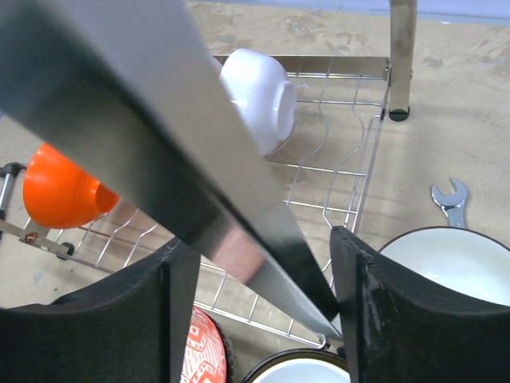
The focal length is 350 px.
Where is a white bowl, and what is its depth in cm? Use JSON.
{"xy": [253, 77], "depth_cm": 31.8}
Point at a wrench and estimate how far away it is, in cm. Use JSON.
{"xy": [451, 203], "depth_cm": 33.8}
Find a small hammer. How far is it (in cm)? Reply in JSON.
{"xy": [7, 171], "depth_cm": 55.2}
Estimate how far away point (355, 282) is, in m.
0.103
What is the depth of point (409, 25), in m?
0.289
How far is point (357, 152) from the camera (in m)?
0.396
